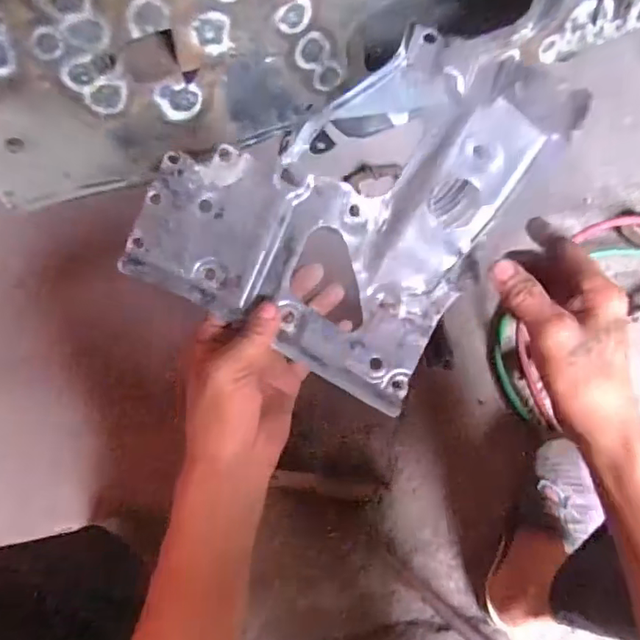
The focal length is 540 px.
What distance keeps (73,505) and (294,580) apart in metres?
0.353

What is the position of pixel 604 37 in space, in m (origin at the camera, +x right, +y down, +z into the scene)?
(0.335, -0.333, 0.636)

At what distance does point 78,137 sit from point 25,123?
0.043m

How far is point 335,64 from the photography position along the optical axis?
53.4cm

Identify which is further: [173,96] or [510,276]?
[173,96]

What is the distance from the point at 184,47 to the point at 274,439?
0.343m

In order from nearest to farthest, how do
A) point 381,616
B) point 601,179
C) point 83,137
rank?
point 83,137 < point 381,616 < point 601,179

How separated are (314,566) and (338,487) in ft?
0.365

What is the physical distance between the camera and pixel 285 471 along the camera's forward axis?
30.75 inches

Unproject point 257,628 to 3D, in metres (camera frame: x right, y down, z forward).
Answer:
(-0.084, 0.416, 0.727)

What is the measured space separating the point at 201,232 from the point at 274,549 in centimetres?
52.8

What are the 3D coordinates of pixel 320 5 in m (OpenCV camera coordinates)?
(0.000, -0.281, 0.482)

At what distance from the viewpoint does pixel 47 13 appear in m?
0.407

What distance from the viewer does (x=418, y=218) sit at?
1.298ft

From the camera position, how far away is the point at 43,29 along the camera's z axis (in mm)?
415

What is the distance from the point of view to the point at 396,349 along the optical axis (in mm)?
411

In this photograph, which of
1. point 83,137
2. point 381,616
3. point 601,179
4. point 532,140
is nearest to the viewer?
point 532,140

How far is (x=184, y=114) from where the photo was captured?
0.510 meters

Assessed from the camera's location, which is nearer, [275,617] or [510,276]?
[510,276]

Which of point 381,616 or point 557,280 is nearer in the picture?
point 557,280

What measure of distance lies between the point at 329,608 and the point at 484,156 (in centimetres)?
62.6

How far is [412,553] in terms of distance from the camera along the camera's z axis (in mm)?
729

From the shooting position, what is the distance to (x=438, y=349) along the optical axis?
33.15 inches
